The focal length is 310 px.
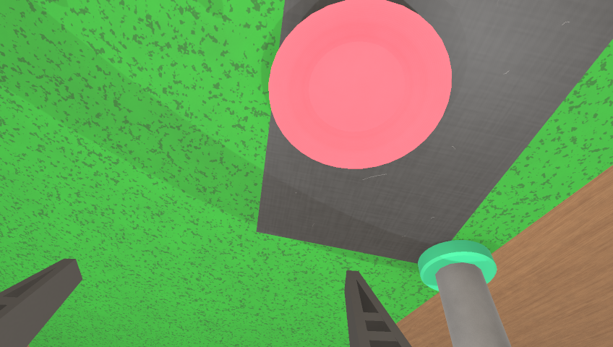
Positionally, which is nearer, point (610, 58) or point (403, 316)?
point (610, 58)

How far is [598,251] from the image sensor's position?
1415mm

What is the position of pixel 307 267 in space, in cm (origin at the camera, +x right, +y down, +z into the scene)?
(0.2, 13.5, 44.1)

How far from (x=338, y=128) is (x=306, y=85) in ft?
0.17

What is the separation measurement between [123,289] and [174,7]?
0.50m

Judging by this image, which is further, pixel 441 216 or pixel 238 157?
pixel 441 216

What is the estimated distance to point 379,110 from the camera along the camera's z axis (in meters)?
0.27

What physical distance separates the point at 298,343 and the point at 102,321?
0.41 meters

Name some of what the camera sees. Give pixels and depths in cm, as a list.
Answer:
- plate (360,83): 25.6 cm

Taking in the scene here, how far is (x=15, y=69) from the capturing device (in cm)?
28.4

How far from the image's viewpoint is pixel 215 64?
0.861 feet

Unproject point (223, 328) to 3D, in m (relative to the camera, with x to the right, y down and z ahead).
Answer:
(-0.164, 0.306, 0.603)

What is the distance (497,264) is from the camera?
1542 millimetres

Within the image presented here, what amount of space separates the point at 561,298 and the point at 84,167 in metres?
2.23

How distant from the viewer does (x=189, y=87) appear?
278 millimetres

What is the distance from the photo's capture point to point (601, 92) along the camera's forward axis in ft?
0.81

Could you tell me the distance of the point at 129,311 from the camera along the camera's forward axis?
0.59 metres

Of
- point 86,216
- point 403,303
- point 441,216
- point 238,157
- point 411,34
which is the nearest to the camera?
point 411,34
